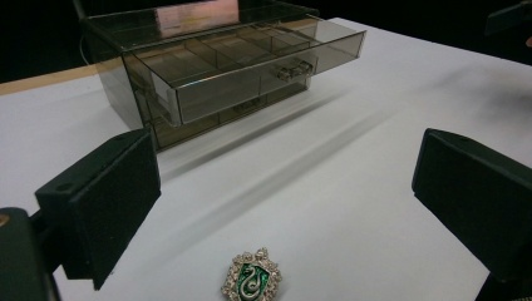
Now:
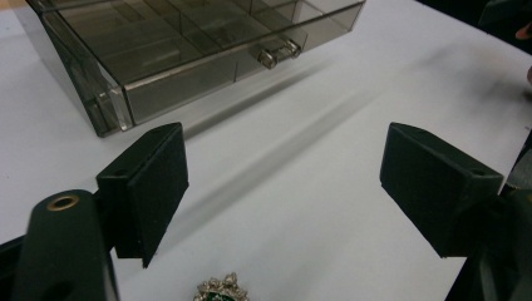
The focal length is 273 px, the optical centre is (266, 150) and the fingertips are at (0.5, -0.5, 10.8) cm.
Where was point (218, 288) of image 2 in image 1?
[251, 260]
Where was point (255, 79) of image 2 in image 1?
[279, 107]
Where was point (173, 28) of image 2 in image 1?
[211, 65]
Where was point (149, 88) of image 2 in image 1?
[194, 91]
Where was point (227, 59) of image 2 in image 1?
[253, 74]
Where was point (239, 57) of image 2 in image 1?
[261, 74]
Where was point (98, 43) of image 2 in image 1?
[157, 70]
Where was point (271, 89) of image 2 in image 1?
[294, 115]
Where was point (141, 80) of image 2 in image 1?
[188, 83]
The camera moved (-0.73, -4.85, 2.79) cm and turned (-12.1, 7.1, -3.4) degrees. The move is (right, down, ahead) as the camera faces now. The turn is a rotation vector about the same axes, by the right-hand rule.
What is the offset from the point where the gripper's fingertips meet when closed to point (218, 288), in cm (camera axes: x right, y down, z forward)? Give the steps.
In image 1: (251, 260)
Lens distortion: small
Without the rotation = (251, 260) rotated by (12.1, -7.1, 3.4) degrees = (214, 197)
Parallax in y = 197 - 288 = -91 px
Pixels from centre = 197 - 150 = 47 px
Depth = (focal length * move down - pixels from centre * move ahead) / parallax = (273 * (-4.85) - 47 * 2.79) / (-91) = (-1324.05 - 131.13) / (-91) = -1455.18 / (-91) = 16.0 cm
Right of the camera = (x - centre x) * depth / focal length = (218 - 266) * 16.0 / 273 = -2.8 cm
Down from the camera = (y - centre y) * depth / focal length = (288 - 150) * 16.0 / 273 = 8.1 cm
From the fingertips = (right, down, depth) - fingertips = (-2.8, 8.1, 16.0) - (0.5, -0.5, 10.8) = (-3.3, 8.6, 5.2) cm
Would the fingertips close on that exact spot? no
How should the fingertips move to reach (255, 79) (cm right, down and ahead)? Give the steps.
In image 1: (279, 107)
Lens distortion: small
Without the rotation = (279, 107) rotated by (12.1, -7.1, 3.4) degrees = (249, 45)
Parallax in y = 45 - 79 = -34 px
Pixels from centre = 45 - 150 = -105 px
Depth = (focal length * move down - pixels from centre * move ahead) / parallax = (273 * (-4.85) - (-105) * 2.79) / (-34) = (-1324.05 - (-292.95)) / (-34) = -1031.1 / (-34) = 30.3 cm
Right of the camera = (x - centre x) * depth / focal length = (255 - 266) * 30.3 / 273 = -1.2 cm
Down from the camera = (y - centre y) * depth / focal length = (79 - 150) * 30.3 / 273 = -7.9 cm
From the fingertips = (right, down, depth) - fingertips = (-1.2, -7.9, 30.3) - (0.5, -0.5, 10.8) = (-1.7, -7.4, 19.5) cm
Would the fingertips close on that exact spot? no
